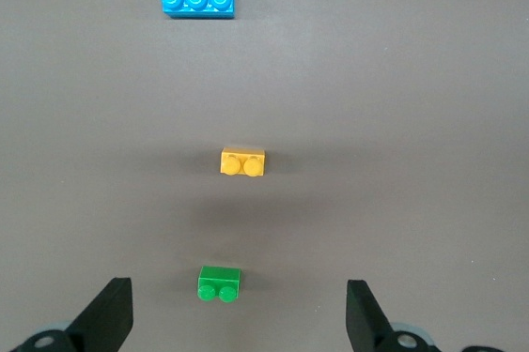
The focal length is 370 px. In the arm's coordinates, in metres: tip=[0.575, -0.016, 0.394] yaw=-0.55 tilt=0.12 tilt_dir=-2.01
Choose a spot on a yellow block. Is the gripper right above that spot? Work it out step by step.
Yellow block: at (239, 160)
Going straight down, the gripper lands at: (253, 136)
Gap right in the picture ~ -0.021 m
Gap up in the picture ~ -0.029 m
Picture right, in the arm's axes = (cos(yaw), sin(yaw)) = (cos(-0.55), sin(-0.55)) = (0.853, -0.523)
Picture up, in the arm's axes = (-sin(yaw), cos(yaw)) = (0.523, 0.853)
Move = gap right * picture right + gap up * picture up = -0.021 * (0.853, -0.523) + (-0.029) * (0.523, 0.853) = (-0.033, -0.014) m
Goal = tip + move = (0.575, -0.016) + (-0.033, -0.014) = (0.542, -0.030) m
Distance to move = sqrt((-0.033)**2 + (-0.014)**2) = 0.036 m
Lined up (within 0.02 m)? 0.036 >= 0.02, so no
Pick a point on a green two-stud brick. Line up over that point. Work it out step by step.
Green two-stud brick: at (218, 282)
Going straight down, the gripper lands at: (253, 136)
Gap right in the picture ~ -0.058 m
Gap up in the picture ~ -0.222 m
Picture right, in the arm's axes = (cos(yaw), sin(yaw)) = (cos(-0.55), sin(-0.55)) = (0.853, -0.523)
Picture up, in the arm's axes = (-sin(yaw), cos(yaw)) = (0.523, 0.853)
Move = gap right * picture right + gap up * picture up = -0.058 * (0.853, -0.523) + (-0.222) * (0.523, 0.853) = (-0.166, -0.159) m
Goal = tip + move = (0.575, -0.016) + (-0.166, -0.159) = (0.409, -0.175) m
Distance to move = sqrt((-0.166)**2 + (-0.159)**2) = 0.230 m
Lined up to begin with (within 0.02 m)? 0.230 >= 0.02, so no
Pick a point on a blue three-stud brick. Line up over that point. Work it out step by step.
Blue three-stud brick: at (180, 1)
Going straight down, the gripper lands at: (253, 136)
Gap right in the picture ~ -0.091 m
Gap up in the picture ~ 0.189 m
Picture right, in the arm's axes = (cos(yaw), sin(yaw)) = (cos(-0.55), sin(-0.55)) = (0.853, -0.523)
Picture up, in the arm's axes = (-sin(yaw), cos(yaw)) = (0.523, 0.853)
Move = gap right * picture right + gap up * picture up = -0.091 * (0.853, -0.523) + 0.189 * (0.523, 0.853) = (0.021, 0.209) m
Goal = tip + move = (0.575, -0.016) + (0.021, 0.209) = (0.596, 0.193) m
Distance to move = sqrt(0.021**2 + 0.209**2) = 0.210 m
Lined up to begin with (within 0.02 m)? 0.210 >= 0.02, so no
